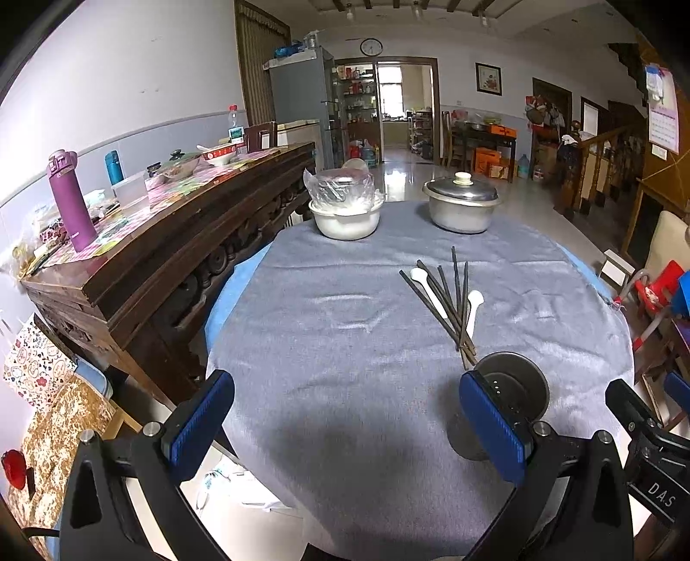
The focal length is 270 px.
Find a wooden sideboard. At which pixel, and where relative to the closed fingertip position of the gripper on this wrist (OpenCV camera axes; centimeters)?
[172,242], offset (-27.4, -12.1, 22.4)

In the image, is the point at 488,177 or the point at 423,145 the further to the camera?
the point at 423,145

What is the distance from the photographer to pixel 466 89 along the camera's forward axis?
119.52 inches

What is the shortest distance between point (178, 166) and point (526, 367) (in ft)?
3.106

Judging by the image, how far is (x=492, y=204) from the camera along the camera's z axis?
544 mm

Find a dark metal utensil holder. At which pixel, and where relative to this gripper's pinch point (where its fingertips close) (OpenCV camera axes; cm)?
(513, 388), offset (16.2, 5.3, 7.4)

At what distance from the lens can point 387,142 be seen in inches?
171.80

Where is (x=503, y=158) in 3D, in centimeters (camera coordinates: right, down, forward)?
(253.8, -218.9, 322.9)

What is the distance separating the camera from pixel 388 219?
702 mm

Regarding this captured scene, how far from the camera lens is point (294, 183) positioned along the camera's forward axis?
840 millimetres

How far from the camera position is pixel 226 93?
1.612m

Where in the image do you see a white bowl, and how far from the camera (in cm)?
(348, 221), 57.4 cm

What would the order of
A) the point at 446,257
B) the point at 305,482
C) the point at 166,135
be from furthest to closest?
the point at 166,135, the point at 446,257, the point at 305,482

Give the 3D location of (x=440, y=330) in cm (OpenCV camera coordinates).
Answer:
(14.4, 5.2, 37.6)

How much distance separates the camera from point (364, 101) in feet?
11.865

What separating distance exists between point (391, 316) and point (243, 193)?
428 mm

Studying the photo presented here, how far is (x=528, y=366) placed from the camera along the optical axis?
0.197 m

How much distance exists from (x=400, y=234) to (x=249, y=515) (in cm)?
95.3

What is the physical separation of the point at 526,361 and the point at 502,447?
0.181 meters

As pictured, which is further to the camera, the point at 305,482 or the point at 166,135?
the point at 166,135

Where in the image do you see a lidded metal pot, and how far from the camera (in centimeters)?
[461, 207], 56.5 centimeters
